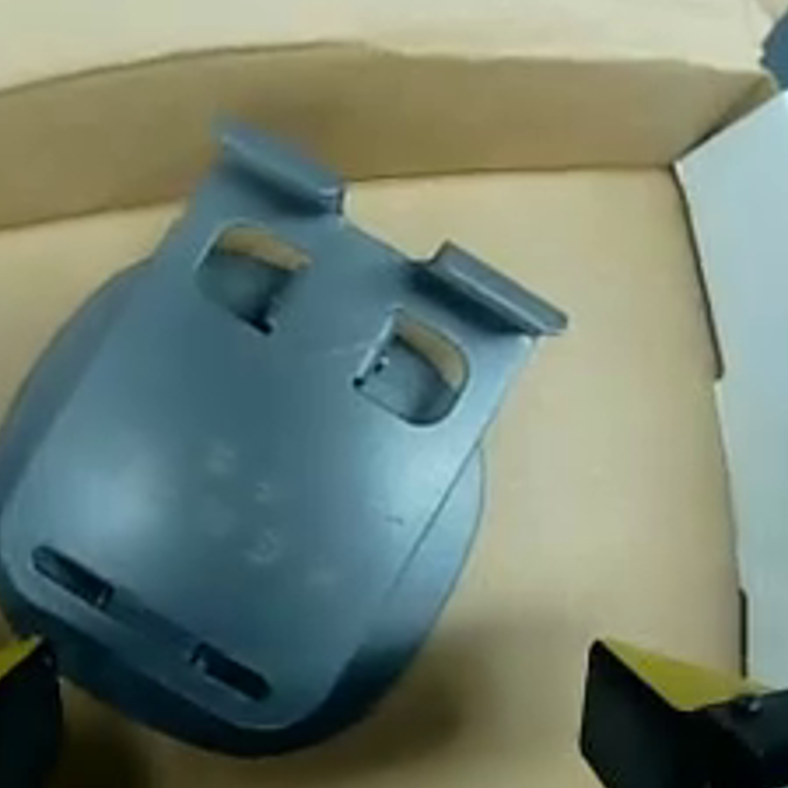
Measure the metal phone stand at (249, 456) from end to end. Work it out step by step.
True span ≈ 8.5 cm
Opposite edges: (54, 343), (457, 577)
Apparent span = sqrt((457 - 54)^2 + (577 - 343)^2) = 466 px
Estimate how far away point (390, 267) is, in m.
0.12
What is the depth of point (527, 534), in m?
0.14
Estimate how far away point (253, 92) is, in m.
0.10
